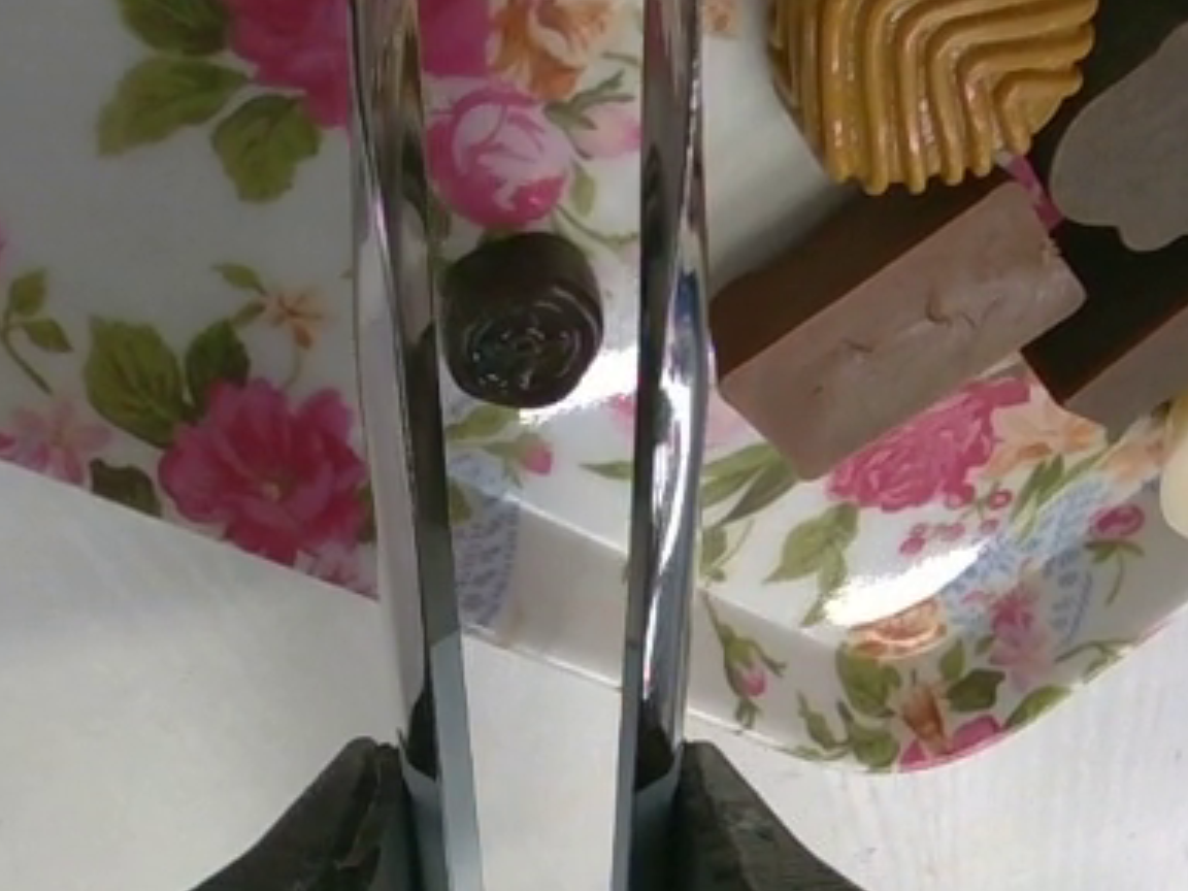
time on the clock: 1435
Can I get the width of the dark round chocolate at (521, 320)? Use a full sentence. The estimated width of the dark round chocolate at (521, 320) is 1.7 cm.
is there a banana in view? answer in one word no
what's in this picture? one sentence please a shiny metal gripper is reaching over a small dark round piece on a flowery tray, with brown blocks and a ridged golden-brown piece off to the right.
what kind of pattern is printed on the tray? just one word floral
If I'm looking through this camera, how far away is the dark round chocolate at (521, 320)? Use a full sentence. Looking through the camera, the dark round chocolate at (521, 320) is about 14.2 cm away.
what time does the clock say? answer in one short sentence the clock says 1435.
